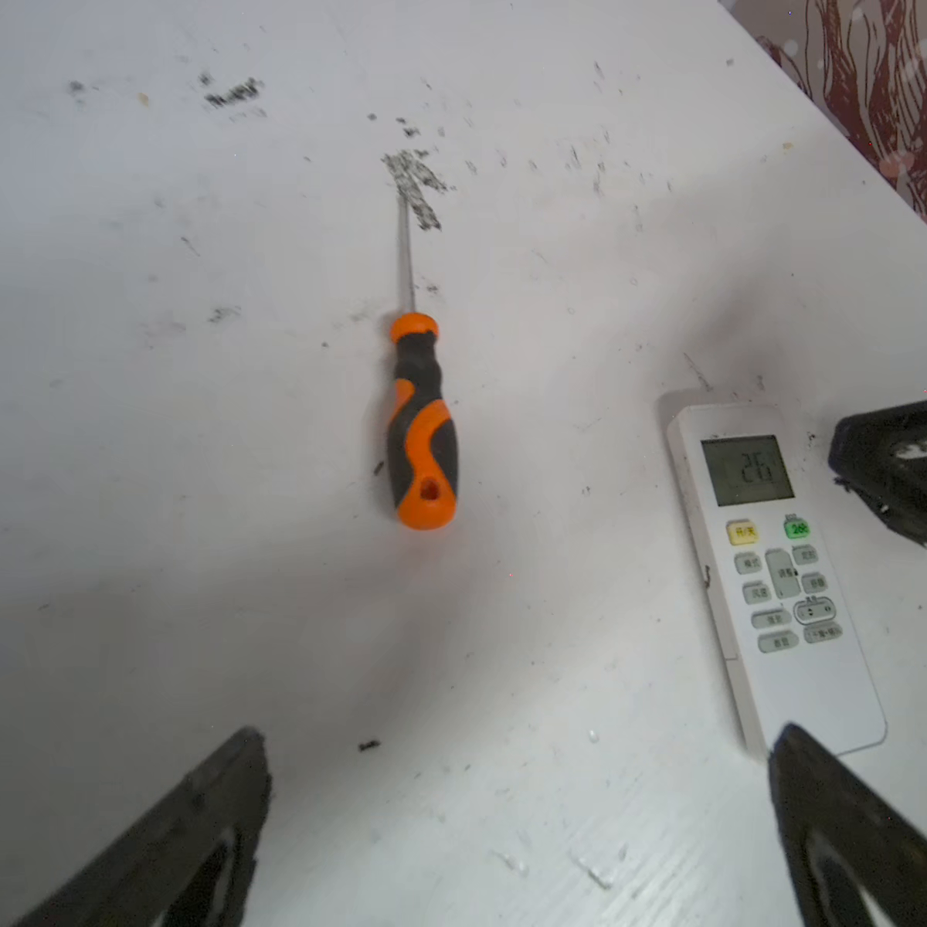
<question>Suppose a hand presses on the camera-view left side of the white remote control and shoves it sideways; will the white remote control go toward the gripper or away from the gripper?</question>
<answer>Away from the gripper</answer>
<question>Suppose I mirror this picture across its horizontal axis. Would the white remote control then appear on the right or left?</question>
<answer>Right</answer>
